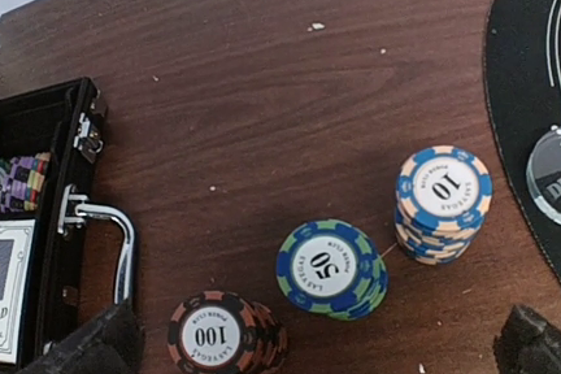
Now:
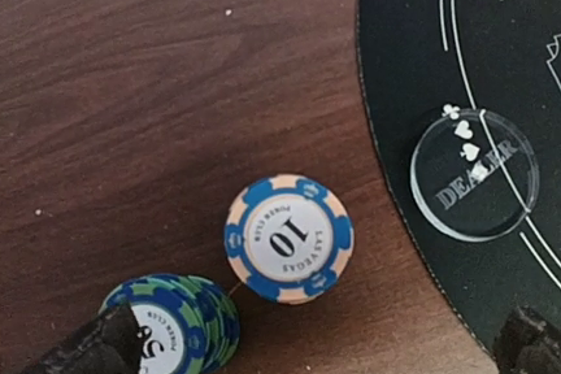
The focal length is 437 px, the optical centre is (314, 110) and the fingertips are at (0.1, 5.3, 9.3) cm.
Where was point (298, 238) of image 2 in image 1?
[453, 187]
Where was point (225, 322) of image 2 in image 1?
[380, 271]
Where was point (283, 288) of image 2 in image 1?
[441, 221]
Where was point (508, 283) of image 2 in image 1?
out of view
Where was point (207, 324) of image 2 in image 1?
[373, 259]
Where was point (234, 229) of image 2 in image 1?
[406, 178]
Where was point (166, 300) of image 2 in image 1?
[345, 233]
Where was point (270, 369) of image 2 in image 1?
[407, 323]
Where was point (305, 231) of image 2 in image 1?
[458, 182]
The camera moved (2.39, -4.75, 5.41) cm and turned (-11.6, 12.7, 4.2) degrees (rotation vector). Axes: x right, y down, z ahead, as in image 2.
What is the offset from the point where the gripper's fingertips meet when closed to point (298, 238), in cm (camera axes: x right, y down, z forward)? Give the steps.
Same point in image 1: (453, 187)
Lens distortion: small
Corrected for the turn = (453, 187) rotated by (11.6, -12.7, -4.2) degrees = (352, 90)
Parallax in y = 90 - 238 = -148 px
Pixels from centre = 90 - 110 = -20 px
Depth = (focal length * move down - pixels from centre * move ahead) / parallax = (437 * (-4.75) - (-20) * 5.41) / (-148) = (-2075.75 - (-108.2)) / (-148) = -1967.55 / (-148) = 13.3 cm
Right of the camera = (x - centre x) * depth / focal length = (298 - 314) * 13.3 / 437 = -0.5 cm
Down from the camera = (y - centre y) * depth / focal length = (238 - 110) * 13.3 / 437 = 3.9 cm
From the fingertips = (right, down, depth) - fingertips = (-0.5, 3.9, 13.3) - (0.1, 5.3, 9.3) = (-0.6, -1.4, 4.0) cm
Would closing now pinch that exact spot? no
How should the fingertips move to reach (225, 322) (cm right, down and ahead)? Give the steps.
Same point in image 1: (380, 271)
Lens distortion: too large to triangulate
Depth ~ 14.9 cm
Right of the camera ~ -3.4 cm
Down from the camera ~ 8.0 cm
From the fingertips = (right, down, depth) - fingertips = (-3.4, 8.0, 14.9) - (0.1, 5.3, 9.3) = (-3.5, 2.7, 5.6) cm
Would closing now pinch that exact spot? no
